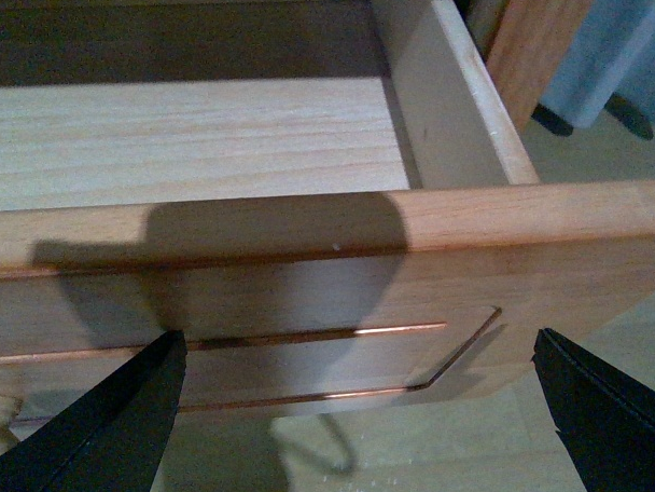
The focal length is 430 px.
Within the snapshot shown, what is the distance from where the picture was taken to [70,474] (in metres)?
0.061

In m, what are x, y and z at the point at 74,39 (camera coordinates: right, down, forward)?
(-0.159, -0.130, 0.266)

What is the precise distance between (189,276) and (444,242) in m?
0.047

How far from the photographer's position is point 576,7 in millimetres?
177

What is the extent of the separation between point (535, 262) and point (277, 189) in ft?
0.498

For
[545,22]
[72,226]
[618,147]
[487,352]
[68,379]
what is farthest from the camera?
[618,147]

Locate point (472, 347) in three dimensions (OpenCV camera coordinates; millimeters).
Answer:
(44, 31, 129)

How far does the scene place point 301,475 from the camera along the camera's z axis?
0.416 meters

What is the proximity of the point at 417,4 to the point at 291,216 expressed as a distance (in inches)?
6.66

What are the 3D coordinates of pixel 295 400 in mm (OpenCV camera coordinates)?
(-12, 58, 160)

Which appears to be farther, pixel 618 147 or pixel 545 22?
pixel 618 147

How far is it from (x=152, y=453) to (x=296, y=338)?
0.041m

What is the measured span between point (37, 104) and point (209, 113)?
9.7cm

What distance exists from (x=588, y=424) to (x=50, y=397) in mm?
140

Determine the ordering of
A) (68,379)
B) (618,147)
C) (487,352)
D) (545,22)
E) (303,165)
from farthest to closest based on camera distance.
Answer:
(618,147)
(303,165)
(545,22)
(487,352)
(68,379)

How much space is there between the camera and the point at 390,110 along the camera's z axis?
0.248 meters

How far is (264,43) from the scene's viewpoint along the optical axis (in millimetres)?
274

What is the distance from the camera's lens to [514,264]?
87mm

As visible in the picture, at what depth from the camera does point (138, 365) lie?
0.271 feet

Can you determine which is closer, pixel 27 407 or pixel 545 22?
pixel 27 407

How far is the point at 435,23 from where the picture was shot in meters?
0.183

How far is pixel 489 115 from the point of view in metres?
0.150
